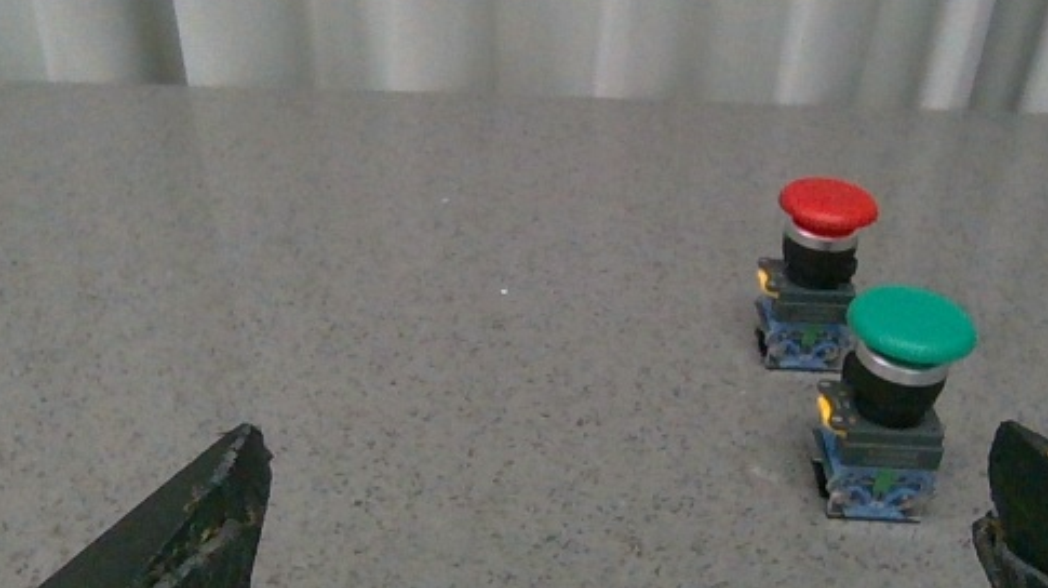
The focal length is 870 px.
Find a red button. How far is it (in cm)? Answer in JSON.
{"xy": [824, 206], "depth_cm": 33.5}
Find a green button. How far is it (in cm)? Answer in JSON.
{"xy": [910, 325], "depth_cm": 26.3}
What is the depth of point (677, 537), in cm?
28.6
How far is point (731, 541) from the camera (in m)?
0.285
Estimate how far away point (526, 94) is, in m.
0.694
